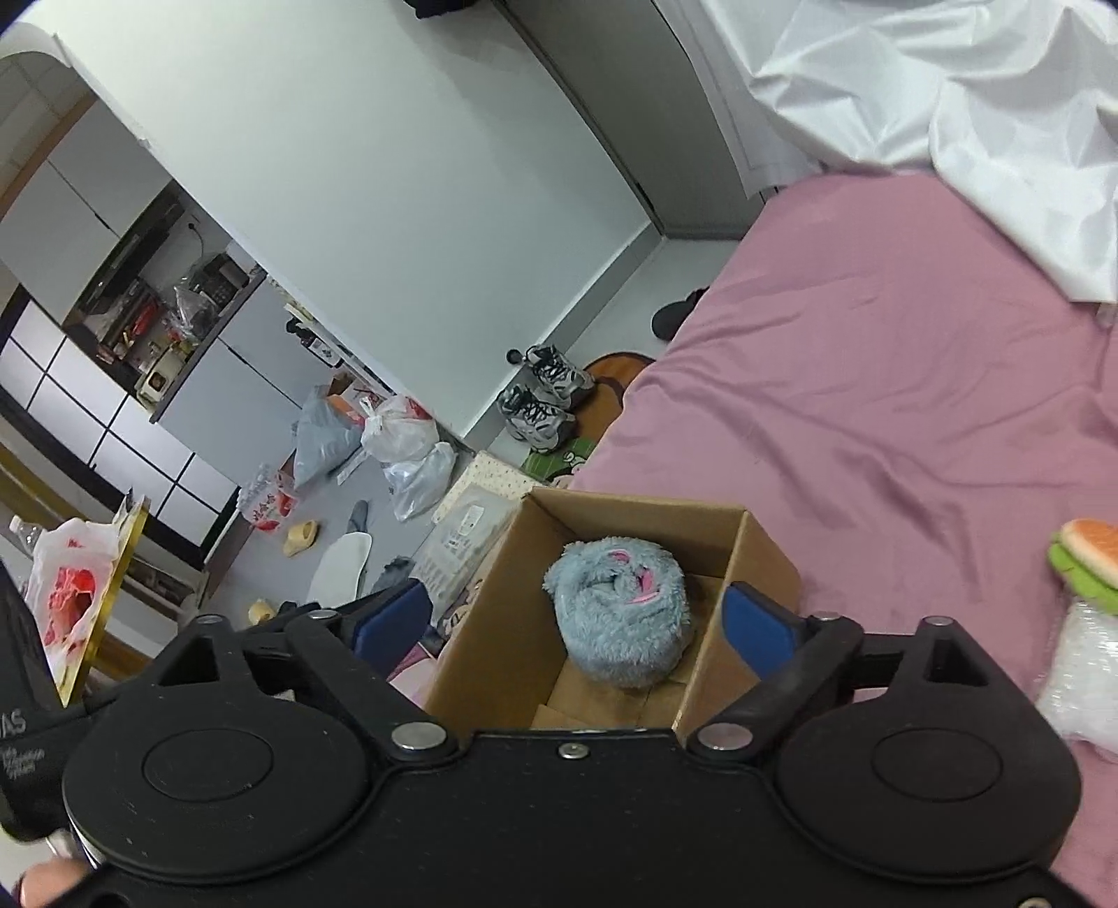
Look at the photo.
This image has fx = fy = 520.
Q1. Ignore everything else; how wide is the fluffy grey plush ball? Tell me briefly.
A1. Just about 7.0 centimeters.

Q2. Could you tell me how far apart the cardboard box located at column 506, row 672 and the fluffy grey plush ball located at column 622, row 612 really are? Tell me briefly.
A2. I'd say 9.9 centimeters.

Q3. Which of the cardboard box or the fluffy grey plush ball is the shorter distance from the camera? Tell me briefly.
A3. It looks like the fluffy grey plush ball is nearer.

